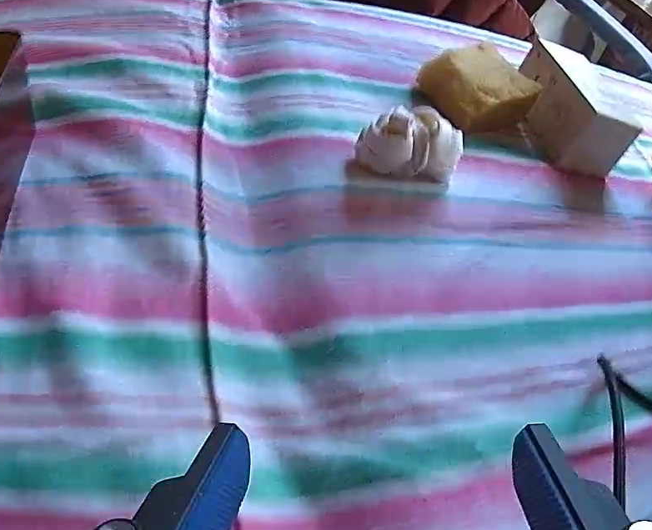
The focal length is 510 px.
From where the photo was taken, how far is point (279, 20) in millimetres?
347

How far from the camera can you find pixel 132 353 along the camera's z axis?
0.535ft

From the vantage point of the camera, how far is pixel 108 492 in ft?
0.434

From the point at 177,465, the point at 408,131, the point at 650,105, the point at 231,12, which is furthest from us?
the point at 650,105

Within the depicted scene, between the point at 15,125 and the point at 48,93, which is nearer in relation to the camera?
the point at 15,125

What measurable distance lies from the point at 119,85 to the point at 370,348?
0.643 feet

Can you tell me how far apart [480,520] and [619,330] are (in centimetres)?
13.6

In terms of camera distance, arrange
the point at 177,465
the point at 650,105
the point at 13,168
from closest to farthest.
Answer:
the point at 177,465, the point at 13,168, the point at 650,105

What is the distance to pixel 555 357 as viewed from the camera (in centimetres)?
20.5

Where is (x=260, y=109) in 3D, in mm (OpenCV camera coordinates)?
(-37, -86, 274)

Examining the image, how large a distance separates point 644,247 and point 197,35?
327mm

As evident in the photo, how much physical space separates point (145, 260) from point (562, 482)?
16.0 centimetres

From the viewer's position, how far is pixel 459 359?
0.192 m

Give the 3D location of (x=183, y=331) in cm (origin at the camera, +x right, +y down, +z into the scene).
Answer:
(-5.0, 2.3, 17.4)

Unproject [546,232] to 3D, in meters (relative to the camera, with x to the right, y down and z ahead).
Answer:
(0.120, -0.019, 0.262)

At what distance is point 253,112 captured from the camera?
271 millimetres

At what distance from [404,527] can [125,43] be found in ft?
0.996

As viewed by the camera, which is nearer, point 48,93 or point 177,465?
point 177,465

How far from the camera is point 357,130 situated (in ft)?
0.902

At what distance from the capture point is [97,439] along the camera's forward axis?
14.2 cm

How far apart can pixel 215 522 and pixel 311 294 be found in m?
0.114

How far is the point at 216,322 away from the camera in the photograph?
180 millimetres

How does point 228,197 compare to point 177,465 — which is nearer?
point 177,465
